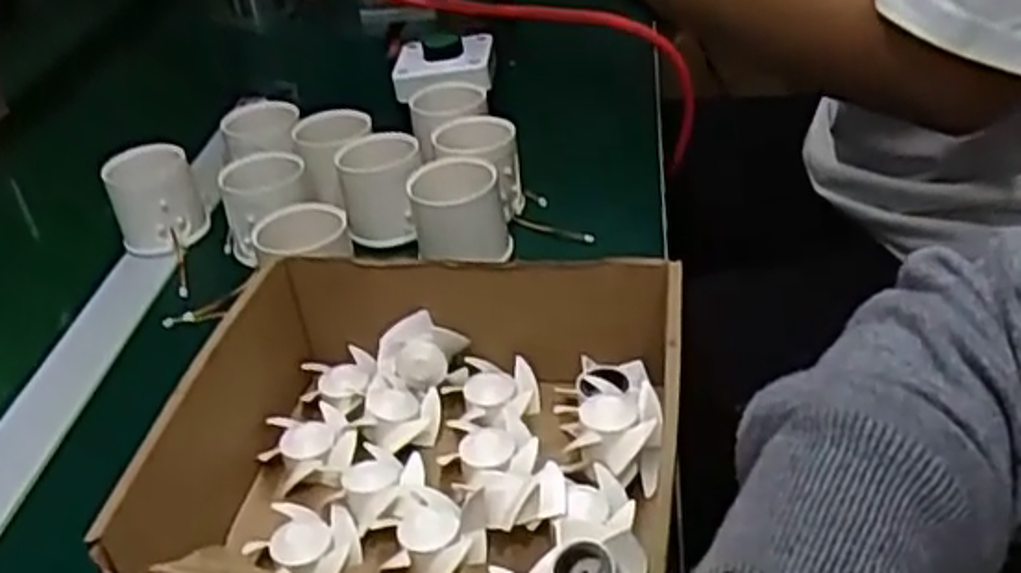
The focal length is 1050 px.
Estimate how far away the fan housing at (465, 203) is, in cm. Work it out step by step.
Opposite edges: (410, 208), (503, 208)
Real size ≈ 5.5 cm
Size in pixels = 503 − 410 = 93 px
Distance = focal length × real size / size in pixels = 1050 × 5.5 / 93 = 62.1 cm
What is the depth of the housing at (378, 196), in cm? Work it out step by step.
Opposite edges: (378, 132), (378, 247)
Real size ≈ 7.1 cm
Size in pixels = 247 − 132 = 115 px
Distance = focal length × real size / size in pixels = 1050 × 7.1 / 115 = 64.8 cm
